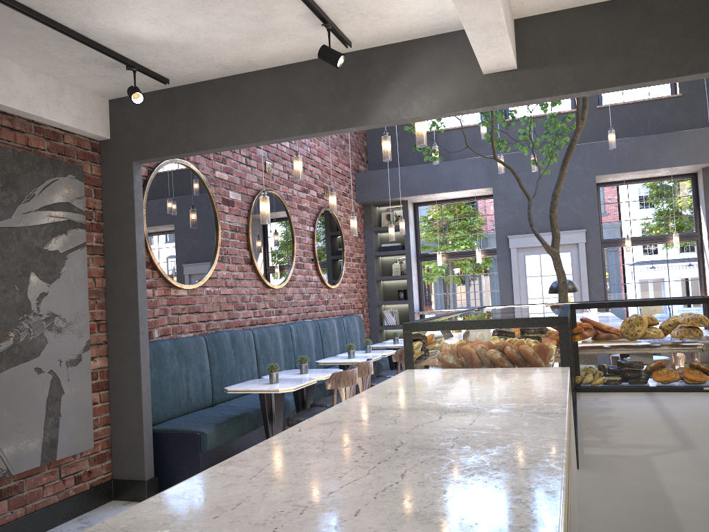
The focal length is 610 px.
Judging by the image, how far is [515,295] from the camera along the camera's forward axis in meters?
9.36

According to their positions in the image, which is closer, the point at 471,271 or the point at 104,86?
the point at 104,86

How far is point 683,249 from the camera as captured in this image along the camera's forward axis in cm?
932

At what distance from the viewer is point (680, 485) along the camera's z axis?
1611 mm

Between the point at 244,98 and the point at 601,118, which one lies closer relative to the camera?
the point at 244,98

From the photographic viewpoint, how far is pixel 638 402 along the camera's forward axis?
9.07ft

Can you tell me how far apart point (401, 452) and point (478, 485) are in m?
0.20

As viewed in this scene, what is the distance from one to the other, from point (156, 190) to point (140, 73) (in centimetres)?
129

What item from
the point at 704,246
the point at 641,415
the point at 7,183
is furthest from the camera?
the point at 704,246

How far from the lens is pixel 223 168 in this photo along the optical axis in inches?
251

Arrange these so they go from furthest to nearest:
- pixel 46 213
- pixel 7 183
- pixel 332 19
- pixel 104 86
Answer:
pixel 104 86
pixel 46 213
pixel 7 183
pixel 332 19

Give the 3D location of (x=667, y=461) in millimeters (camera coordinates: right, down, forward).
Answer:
(934, 567, 1834)

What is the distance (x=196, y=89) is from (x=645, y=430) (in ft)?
11.9

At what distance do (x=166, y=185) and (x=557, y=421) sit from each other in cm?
487

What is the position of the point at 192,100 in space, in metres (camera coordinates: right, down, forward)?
(-1.16, -1.23, 4.42)

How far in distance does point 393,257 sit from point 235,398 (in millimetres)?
5469

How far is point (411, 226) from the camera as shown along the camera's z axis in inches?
413

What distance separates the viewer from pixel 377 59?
13.0 ft

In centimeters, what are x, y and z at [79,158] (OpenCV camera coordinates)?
(-201, -83, 448)

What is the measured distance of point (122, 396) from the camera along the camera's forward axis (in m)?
4.56

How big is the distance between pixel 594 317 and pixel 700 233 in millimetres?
7348

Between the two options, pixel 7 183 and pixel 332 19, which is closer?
pixel 332 19

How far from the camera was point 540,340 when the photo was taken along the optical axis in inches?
73.0
